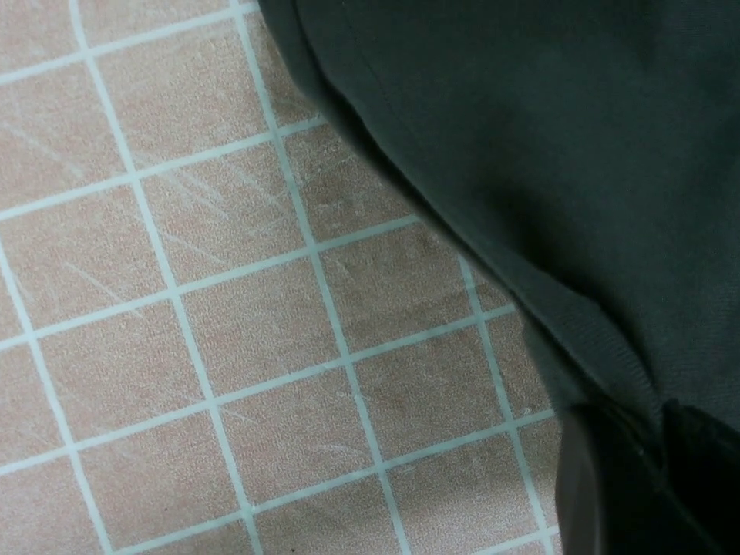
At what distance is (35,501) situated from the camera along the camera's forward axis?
0.771 ft

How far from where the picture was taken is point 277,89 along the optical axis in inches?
9.04

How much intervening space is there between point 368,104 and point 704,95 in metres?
0.112

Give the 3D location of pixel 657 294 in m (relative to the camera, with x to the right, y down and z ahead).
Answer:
(0.093, 0.006, 0.227)

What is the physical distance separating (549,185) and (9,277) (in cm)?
17.9

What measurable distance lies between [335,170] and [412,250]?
3.8 cm

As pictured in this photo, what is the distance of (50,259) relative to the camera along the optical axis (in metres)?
0.229

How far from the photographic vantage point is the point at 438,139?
0.229 m

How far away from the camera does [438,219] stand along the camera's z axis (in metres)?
0.235

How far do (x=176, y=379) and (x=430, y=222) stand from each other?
0.101m

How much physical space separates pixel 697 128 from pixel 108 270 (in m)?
0.201

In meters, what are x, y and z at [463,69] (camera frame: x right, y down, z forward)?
(0.031, -0.068, 0.229)

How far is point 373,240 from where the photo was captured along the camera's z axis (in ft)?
0.777

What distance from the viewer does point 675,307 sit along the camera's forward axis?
227 millimetres

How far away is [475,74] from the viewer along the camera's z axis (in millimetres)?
229

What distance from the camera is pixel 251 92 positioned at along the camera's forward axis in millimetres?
229

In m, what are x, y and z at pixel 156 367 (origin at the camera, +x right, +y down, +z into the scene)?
(-0.072, 0.030, 0.235)

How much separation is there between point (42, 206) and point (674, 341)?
20.8 centimetres
